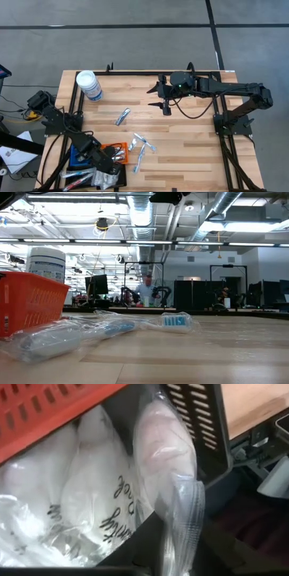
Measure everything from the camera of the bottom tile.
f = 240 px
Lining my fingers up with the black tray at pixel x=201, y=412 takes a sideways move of 2.2 cm to the right.
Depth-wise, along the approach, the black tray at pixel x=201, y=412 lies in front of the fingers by 7.7 cm.
